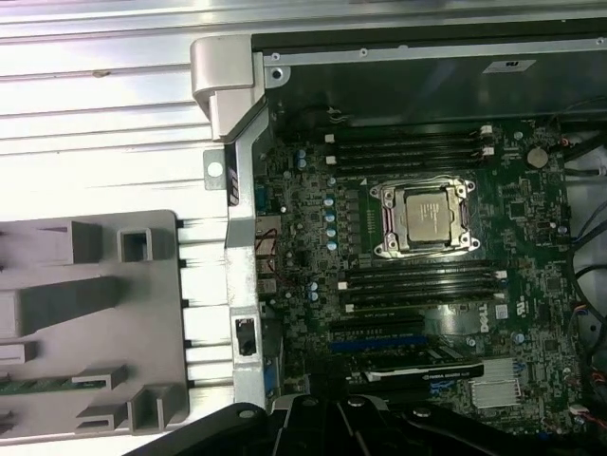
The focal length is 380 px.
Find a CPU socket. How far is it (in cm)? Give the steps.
Location: (424, 216)
Opposite edges: (382, 221), (467, 213)
Size in the image = sqrt((467 - 382)^2 + (221 - 213)^2) = 85 px
Actual size: about 8.1 cm
Depth = focal length * actual size / size in the image = 380 * 8.1 / 85 = 36.2 cm
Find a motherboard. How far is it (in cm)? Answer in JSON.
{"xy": [412, 244], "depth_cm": 35.5}
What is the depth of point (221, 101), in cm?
21.2
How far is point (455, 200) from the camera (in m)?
0.356
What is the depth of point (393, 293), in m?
0.356
